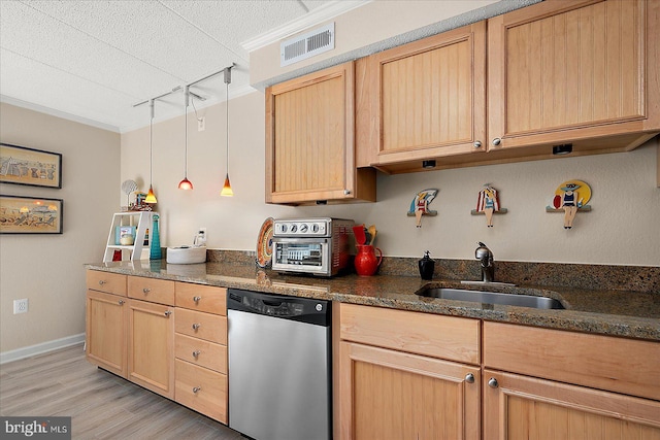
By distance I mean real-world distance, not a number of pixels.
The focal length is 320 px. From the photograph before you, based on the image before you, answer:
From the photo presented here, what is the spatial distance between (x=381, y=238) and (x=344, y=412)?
0.99 m

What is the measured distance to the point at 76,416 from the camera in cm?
198

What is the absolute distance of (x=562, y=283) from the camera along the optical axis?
153 cm

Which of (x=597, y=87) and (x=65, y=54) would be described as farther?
(x=65, y=54)

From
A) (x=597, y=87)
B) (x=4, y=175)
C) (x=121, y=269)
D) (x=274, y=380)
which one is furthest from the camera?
(x=4, y=175)

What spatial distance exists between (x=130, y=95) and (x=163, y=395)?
242 cm

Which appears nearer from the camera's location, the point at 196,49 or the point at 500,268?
the point at 500,268

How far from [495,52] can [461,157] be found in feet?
1.54

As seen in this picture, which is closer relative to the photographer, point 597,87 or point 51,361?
point 597,87

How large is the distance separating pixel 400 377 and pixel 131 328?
1.89m

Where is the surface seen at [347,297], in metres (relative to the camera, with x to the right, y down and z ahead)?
(0.07, 0.33, 1.37)

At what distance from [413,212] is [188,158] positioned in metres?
2.23

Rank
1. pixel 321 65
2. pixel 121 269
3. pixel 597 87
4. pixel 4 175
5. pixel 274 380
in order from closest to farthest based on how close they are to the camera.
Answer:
pixel 597 87 < pixel 274 380 < pixel 321 65 < pixel 121 269 < pixel 4 175

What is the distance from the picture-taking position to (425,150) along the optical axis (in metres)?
1.56

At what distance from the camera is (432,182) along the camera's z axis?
1.87 meters

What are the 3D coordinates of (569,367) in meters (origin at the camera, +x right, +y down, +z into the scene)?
(0.74, 0.46, 0.99)

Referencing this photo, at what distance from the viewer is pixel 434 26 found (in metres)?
1.50

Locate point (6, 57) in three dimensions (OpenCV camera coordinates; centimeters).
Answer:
(-217, -109, 215)

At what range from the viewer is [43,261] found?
3.05 metres

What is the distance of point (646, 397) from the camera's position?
2.98ft

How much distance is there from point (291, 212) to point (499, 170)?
141 cm

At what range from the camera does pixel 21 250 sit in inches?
115

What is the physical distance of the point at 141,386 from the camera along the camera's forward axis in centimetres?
223
